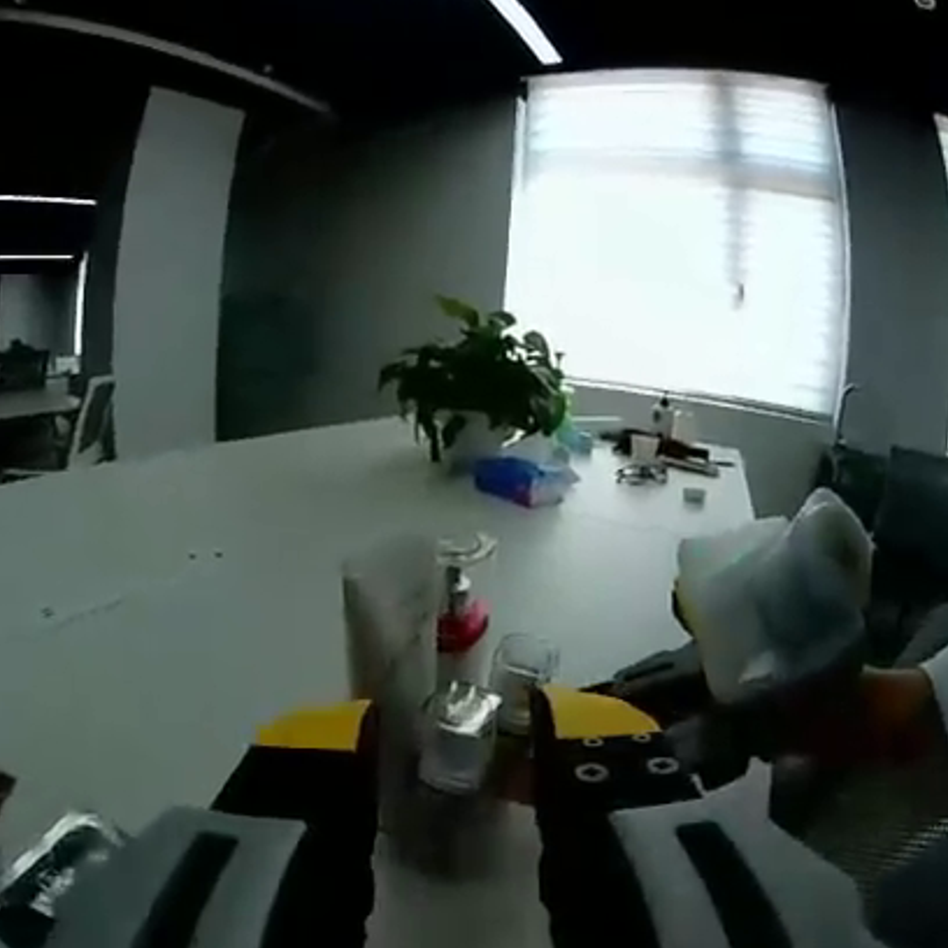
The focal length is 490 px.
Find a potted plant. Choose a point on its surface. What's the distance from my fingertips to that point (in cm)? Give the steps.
Where the fingertips would meet: pixel (445, 658), depth ≈ 12.4 cm
Potted plant: pixel (484, 386), depth ≈ 97.3 cm
Ahead = object depth - fingertip depth = 97.3 - 12.4 = 84.9 cm
Right of the fingertips ≈ 6.1 cm
Down from the fingertips ≈ -21.4 cm
Straight-line distance = √(ahead² + right² + down²) = √(84.9² + 6.1² + (-21.4)²) = 87.8 cm
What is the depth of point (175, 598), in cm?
43.1
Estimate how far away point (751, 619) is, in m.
0.14
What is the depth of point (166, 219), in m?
2.27
